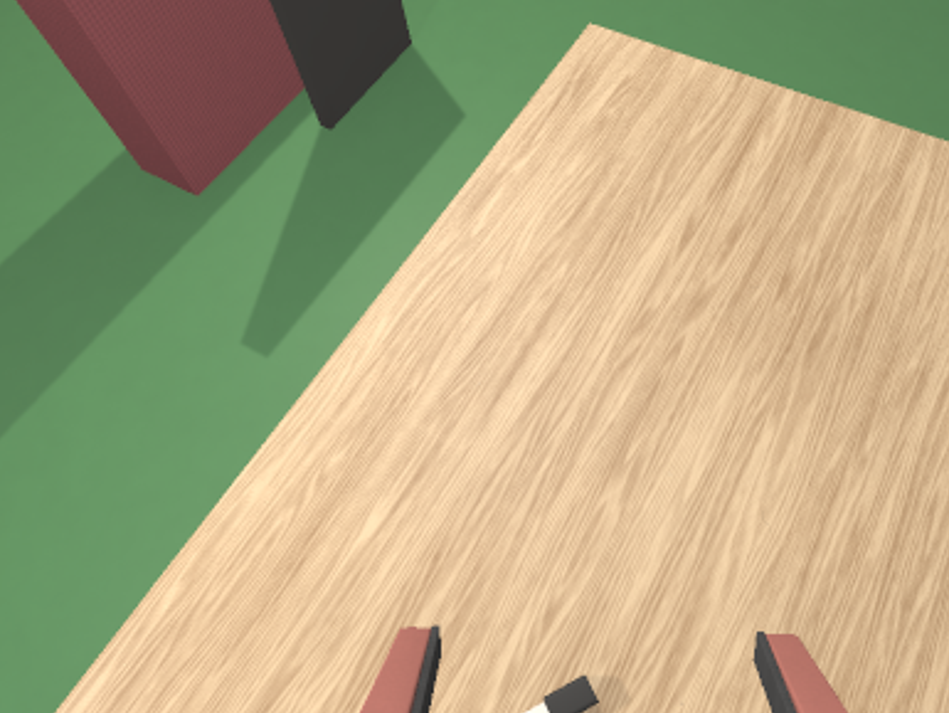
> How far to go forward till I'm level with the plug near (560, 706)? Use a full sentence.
Looking down the gripper's axis, the fingertips are behind the plug near (560, 706) by 20.4 centimeters.
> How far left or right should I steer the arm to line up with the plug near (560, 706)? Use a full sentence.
The side-to-side move that centers the gripper on the plug near (560, 706) is 0.5 centimeters to the left.
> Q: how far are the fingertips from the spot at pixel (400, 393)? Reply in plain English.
Distance from the fingertips to the spot at pixel (400, 393): 38.4 centimeters.
